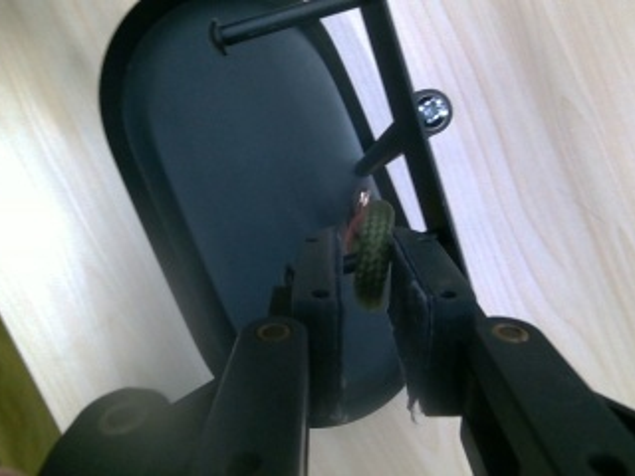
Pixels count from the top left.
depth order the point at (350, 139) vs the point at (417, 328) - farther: the point at (350, 139)
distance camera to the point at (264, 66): 28.8 centimeters
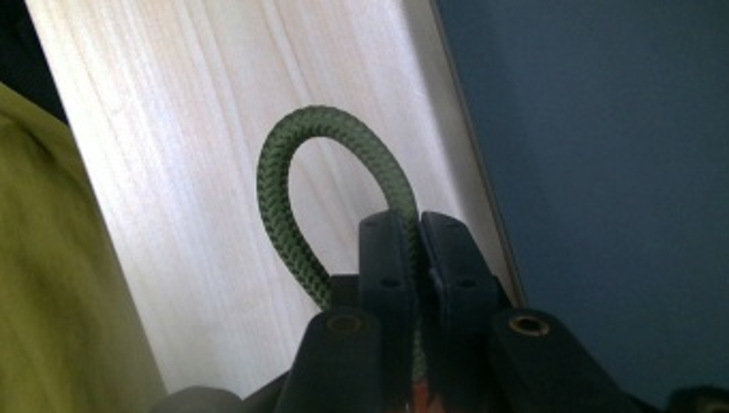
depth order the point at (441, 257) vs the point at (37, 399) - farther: the point at (37, 399)
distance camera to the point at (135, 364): 22.7 centimeters
